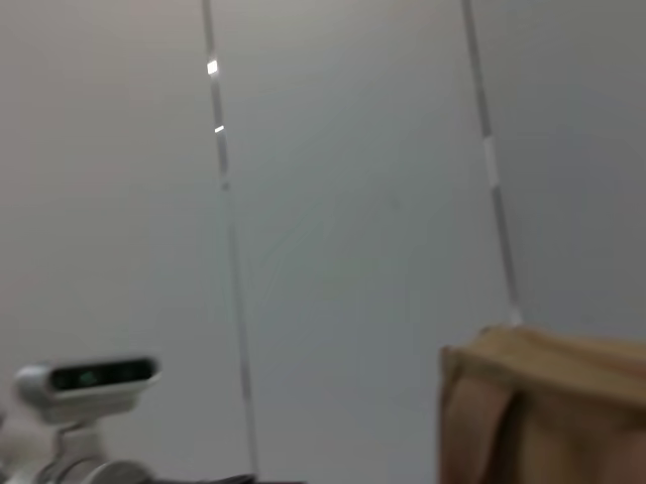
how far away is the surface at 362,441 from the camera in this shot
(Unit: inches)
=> Maybe 32.1in.
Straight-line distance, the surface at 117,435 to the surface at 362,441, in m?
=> approx 0.310m
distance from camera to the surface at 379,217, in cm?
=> The depth is 86.7cm.
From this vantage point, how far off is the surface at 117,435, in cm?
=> The camera is 74.1cm from the surface at 117,435.
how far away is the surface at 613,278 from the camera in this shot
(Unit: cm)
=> 74.6cm, roughly.
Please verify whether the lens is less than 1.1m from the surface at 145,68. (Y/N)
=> Y
